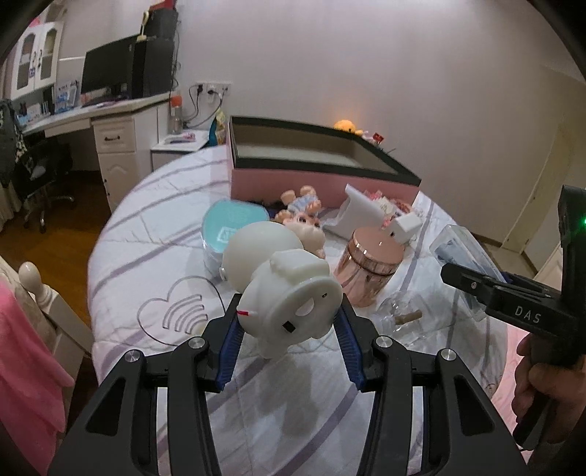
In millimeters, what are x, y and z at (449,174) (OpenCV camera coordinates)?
(1393, -576, 1516)

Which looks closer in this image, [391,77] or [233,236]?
[233,236]

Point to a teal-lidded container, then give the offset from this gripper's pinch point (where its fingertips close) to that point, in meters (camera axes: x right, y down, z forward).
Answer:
[227, 227], offset (-0.046, -0.045, 0.039)

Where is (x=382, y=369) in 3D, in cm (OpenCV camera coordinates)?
(3.3, 4.4, 6.4)

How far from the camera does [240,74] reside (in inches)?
43.39

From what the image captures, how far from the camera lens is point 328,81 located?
1141 mm

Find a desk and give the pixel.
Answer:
(92, 117)

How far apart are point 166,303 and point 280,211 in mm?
147

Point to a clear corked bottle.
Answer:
[403, 319]

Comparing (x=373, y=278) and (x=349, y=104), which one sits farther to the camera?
(x=349, y=104)

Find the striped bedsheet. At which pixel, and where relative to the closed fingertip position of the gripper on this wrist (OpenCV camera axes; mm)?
(147, 256), offset (-120, -21, 36)

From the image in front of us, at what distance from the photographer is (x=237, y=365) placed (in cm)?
12.1

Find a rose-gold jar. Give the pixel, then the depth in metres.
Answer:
[370,264], 0.153 metres

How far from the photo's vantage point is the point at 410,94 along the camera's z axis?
1144 mm

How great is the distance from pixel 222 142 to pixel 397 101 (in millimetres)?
1210

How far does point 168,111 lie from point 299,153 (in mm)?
1192

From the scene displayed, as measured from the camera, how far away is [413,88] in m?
1.11

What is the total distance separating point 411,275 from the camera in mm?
215

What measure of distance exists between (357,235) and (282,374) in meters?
0.11

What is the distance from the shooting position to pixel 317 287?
91mm

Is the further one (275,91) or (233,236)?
(275,91)

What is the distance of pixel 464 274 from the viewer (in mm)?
138
